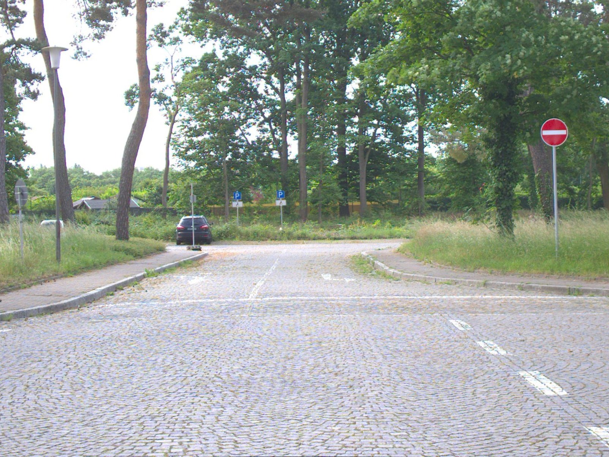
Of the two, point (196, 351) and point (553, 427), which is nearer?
point (553, 427)

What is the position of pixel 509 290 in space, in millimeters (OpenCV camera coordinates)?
(4125, 1239, 26231)

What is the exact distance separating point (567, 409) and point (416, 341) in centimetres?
528

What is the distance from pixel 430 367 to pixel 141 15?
45.4 m

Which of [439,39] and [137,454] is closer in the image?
[137,454]

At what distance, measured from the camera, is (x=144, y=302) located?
23.9 meters

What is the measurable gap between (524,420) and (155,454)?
2804mm

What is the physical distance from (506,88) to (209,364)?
20618mm

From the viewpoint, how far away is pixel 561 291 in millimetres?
25087

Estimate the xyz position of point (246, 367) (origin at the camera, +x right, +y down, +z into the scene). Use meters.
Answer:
(-0.56, 1.33, 12.61)

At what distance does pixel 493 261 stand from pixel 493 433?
22.0 metres

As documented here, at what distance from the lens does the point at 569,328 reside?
661 inches

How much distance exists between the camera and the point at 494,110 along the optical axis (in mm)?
31919

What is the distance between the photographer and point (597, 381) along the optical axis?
11504 mm

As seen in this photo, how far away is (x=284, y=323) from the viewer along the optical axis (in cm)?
1776

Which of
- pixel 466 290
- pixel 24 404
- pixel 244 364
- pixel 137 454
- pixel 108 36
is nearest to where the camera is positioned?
pixel 137 454

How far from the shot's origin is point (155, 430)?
355 inches

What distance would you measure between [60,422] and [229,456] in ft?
6.12

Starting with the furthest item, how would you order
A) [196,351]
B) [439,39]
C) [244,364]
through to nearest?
[439,39] > [196,351] > [244,364]

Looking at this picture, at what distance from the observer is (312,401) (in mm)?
10347

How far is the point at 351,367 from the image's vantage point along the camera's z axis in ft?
41.3

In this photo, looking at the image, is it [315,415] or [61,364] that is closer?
[315,415]

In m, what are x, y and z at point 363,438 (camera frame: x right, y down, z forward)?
(0.39, 1.38, 8.67)
